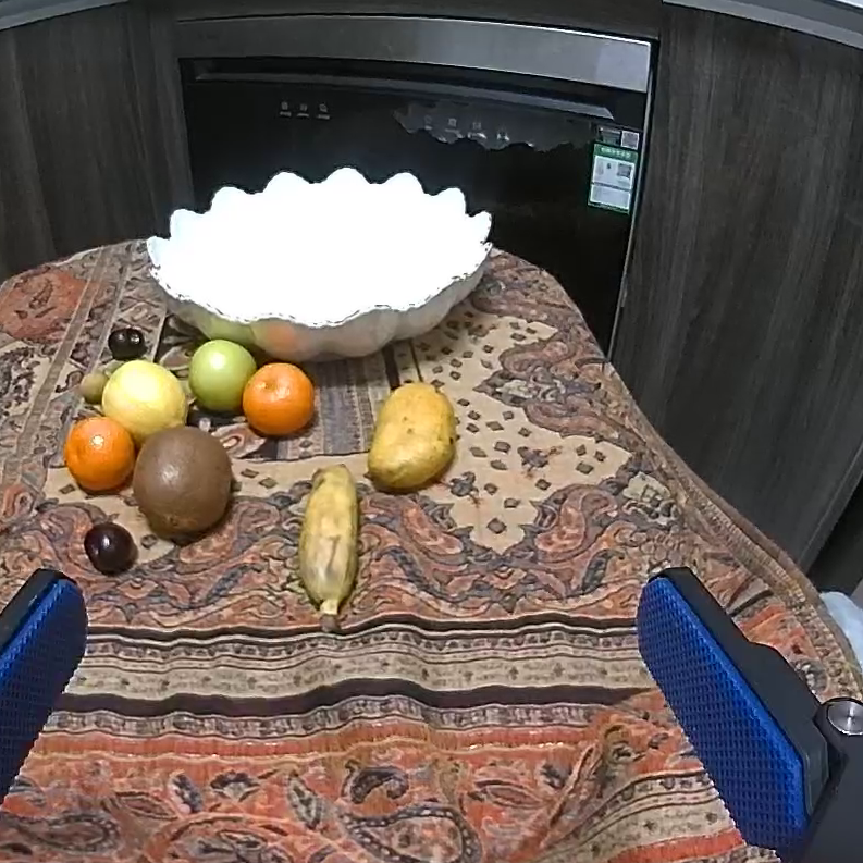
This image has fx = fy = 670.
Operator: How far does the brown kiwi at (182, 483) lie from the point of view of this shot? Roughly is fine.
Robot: I'd estimate 35 centimetres.
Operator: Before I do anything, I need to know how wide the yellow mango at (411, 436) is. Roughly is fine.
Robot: Probably around 5 centimetres.
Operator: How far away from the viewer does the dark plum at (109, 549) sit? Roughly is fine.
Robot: Its depth is about 34 centimetres.
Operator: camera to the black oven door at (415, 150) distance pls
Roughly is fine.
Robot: It's 71 centimetres away.
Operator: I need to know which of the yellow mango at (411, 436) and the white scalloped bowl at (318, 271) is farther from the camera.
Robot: I think the white scalloped bowl.
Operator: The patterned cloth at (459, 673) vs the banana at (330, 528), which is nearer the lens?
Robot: I'd say the patterned cloth.
